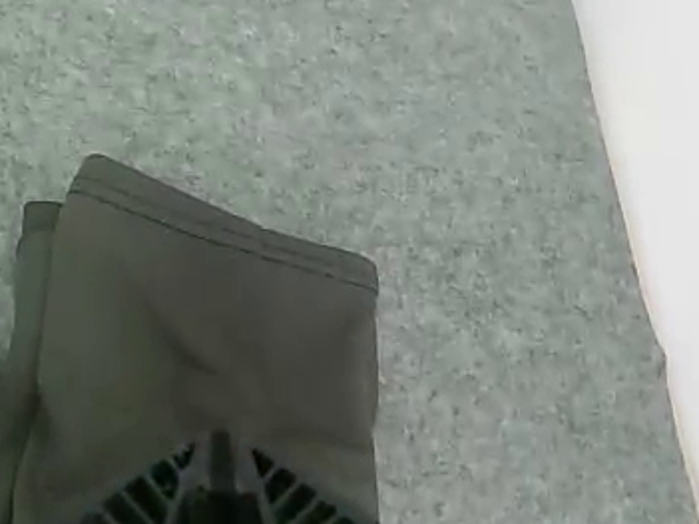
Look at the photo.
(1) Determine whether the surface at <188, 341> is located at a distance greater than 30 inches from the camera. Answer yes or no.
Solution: no
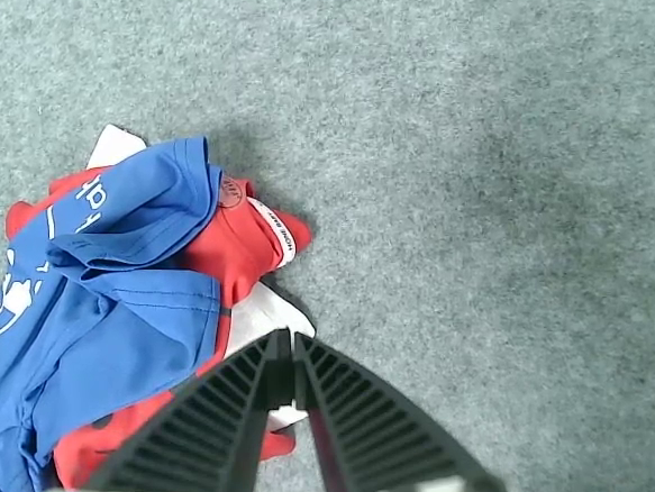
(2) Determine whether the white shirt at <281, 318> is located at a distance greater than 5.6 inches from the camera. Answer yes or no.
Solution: yes
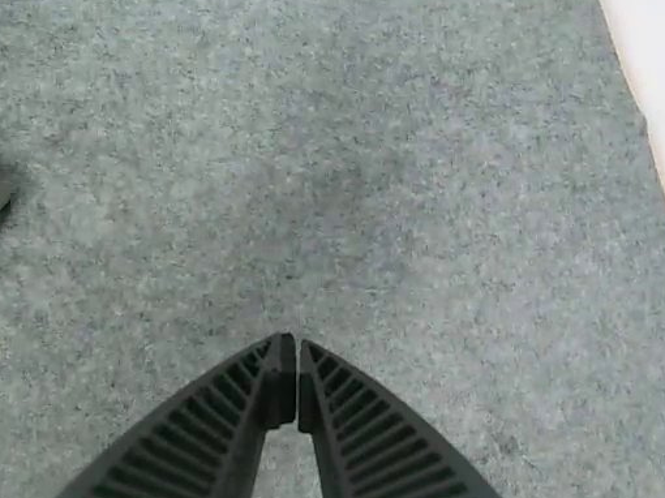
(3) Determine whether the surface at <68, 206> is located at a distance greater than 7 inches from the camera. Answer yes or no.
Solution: yes
